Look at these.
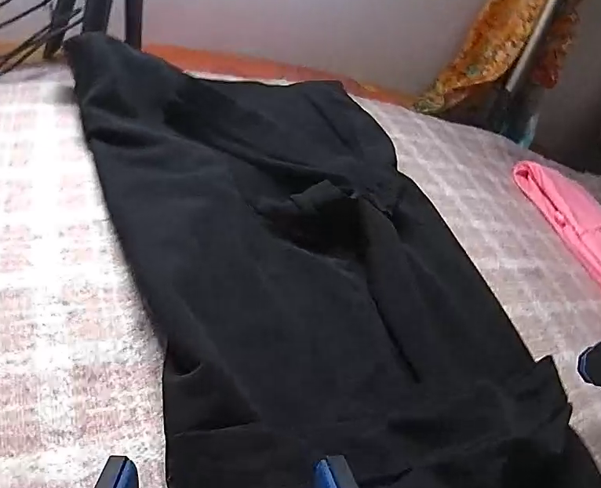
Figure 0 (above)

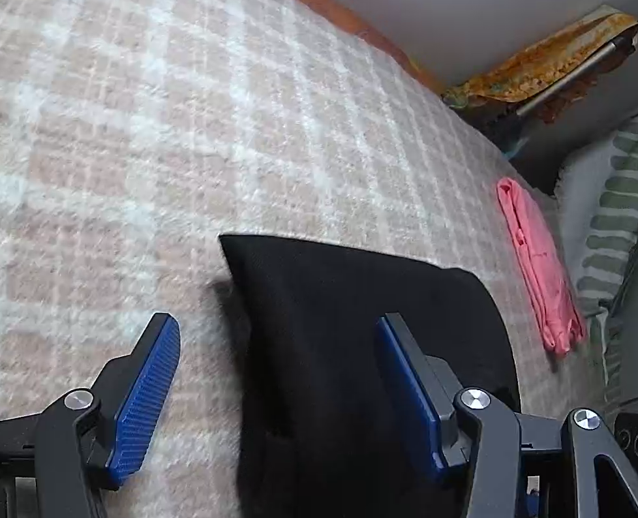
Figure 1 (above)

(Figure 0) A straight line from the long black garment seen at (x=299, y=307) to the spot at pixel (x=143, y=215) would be 75 mm long.
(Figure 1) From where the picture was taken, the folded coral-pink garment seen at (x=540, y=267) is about 395 mm away.
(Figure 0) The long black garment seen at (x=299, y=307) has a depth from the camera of 185 mm.
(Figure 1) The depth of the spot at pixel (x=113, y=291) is 105 mm.
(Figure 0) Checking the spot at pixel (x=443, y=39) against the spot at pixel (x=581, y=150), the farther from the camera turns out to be the spot at pixel (x=581, y=150).
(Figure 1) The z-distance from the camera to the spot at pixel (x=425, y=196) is 276 mm.
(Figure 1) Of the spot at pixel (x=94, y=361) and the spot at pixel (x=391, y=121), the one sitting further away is the spot at pixel (x=391, y=121).
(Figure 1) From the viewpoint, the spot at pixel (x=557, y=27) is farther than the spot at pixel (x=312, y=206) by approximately 205 mm.
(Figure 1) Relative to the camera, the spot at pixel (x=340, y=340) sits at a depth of 142 mm.
